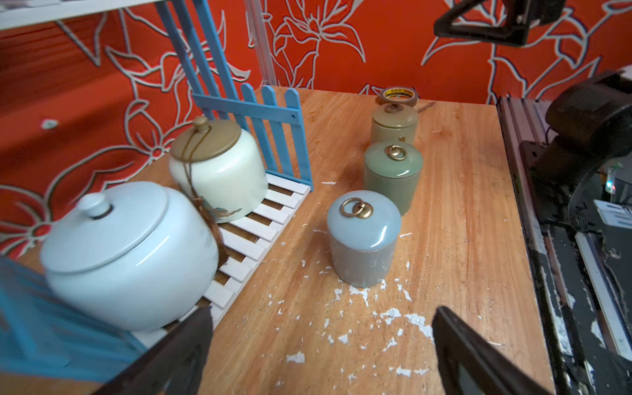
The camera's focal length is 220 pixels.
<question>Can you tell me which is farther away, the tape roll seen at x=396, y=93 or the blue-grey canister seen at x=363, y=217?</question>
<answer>The more distant is the tape roll.</answer>
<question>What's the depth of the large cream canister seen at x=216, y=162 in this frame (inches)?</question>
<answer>Roughly 11.5 inches.</answer>
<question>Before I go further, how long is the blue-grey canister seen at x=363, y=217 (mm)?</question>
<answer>About 108 millimetres.</answer>
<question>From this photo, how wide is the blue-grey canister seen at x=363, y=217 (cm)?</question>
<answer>Best guess: 6.9 centimetres.</answer>
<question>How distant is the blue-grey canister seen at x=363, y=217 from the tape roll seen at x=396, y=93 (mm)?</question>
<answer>Around 528 millimetres, point to point.</answer>
